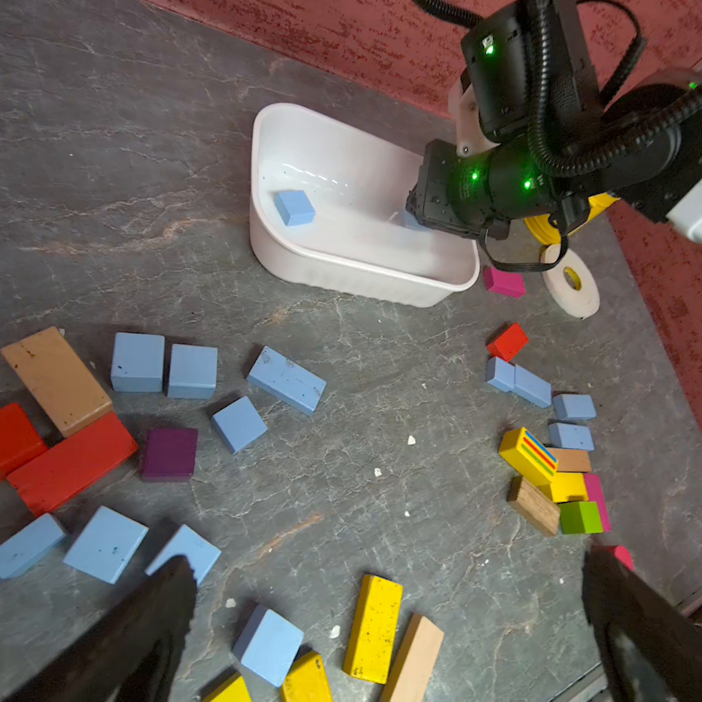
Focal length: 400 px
In a list sorted by decreasing x-coordinate, would an object exactly at the image centre come before or after the wood block at 48,367?
=> before
Which side border of the image, right or left, has less space between it and the blue cube at 21,551?
=> left
If the wood block at 48,367 drifted to the left in the image, would it gain clearance from the purple block at 169,449?
=> yes
When the blue cube at 21,551 is dragged toward the photo's centre, which side of it leads, right or left?
=> right
